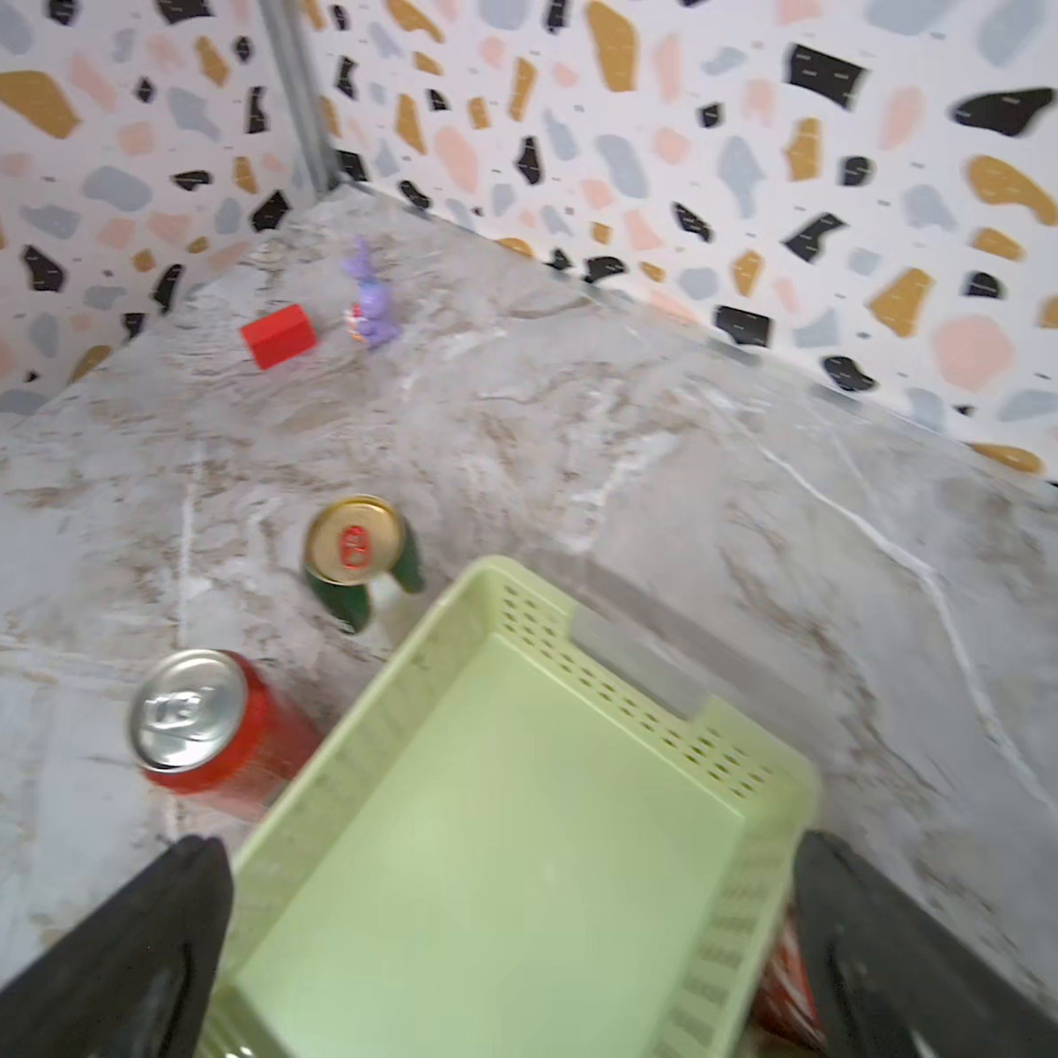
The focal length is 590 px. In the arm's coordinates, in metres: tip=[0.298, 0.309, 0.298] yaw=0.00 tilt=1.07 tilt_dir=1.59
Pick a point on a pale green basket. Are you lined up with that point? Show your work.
Pale green basket: at (515, 865)
Spot straight below the gripper: (536, 941)
Offset right in the picture ≈ -0.012 m
Offset up in the picture ≈ 0.034 m
Picture right, in the arm's axes = (cos(yaw), sin(yaw)) = (cos(0.00), sin(0.00)) = (1.000, 0.000)
Picture up, in the arm's axes = (-sin(yaw), cos(yaw)) = (0.000, 1.000)
Move = offset right × picture right + offset up × picture up = -0.012 × (1.000, 0.000) + 0.034 × (0.000, 1.000) = (-0.012, 0.034) m
New position = tip + move = (0.298, 0.309) + (-0.012, 0.034) = (0.286, 0.343) m
Distance to move = √((-0.012)² + 0.034²) = 0.036 m
Lined up (within 0.02 m)? 0.036 ≥ 0.02, so no
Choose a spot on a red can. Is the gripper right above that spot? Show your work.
Red can: at (220, 740)
Spot straight below the gripper: (536, 941)
Offset right in the picture ≈ -0.143 m
Offset up in the picture ≈ 0.068 m
Picture right, in the arm's axes = (cos(yaw), sin(yaw)) = (cos(0.00), sin(0.00)) = (1.000, 0.000)
Picture up, in the arm's axes = (-sin(yaw), cos(yaw)) = (0.000, 1.000)
Move = offset right × picture right + offset up × picture up = -0.143 × (1.000, 0.000) + 0.068 × (0.000, 1.000) = (-0.143, 0.068) m
New position = tip + move = (0.298, 0.309) + (-0.143, 0.068) = (0.155, 0.377) m
Distance to move = √((-0.143)² + 0.068²) = 0.158 m
Lined up (within 0.02 m)? 0.158 ≥ 0.02, so no
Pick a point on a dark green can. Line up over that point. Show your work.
Dark green can: at (361, 545)
Spot straight below the gripper: (536, 941)
Offset right in the picture ≈ -0.091 m
Offset up in the picture ≈ 0.164 m
Picture right, in the arm's axes = (cos(yaw), sin(yaw)) = (cos(0.00), sin(0.00)) = (1.000, 0.000)
Picture up, in the arm's axes = (-sin(yaw), cos(yaw)) = (0.000, 1.000)
Move = offset right × picture right + offset up × picture up = -0.091 × (1.000, 0.000) + 0.164 × (0.000, 1.000) = (-0.091, 0.164) m
New position = tip + move = (0.298, 0.309) + (-0.091, 0.164) = (0.207, 0.473) m
Distance to move = √((-0.091)² + 0.164²) = 0.188 m
Lined up before moving (within 0.02 m)? 0.188 ≥ 0.02, so no
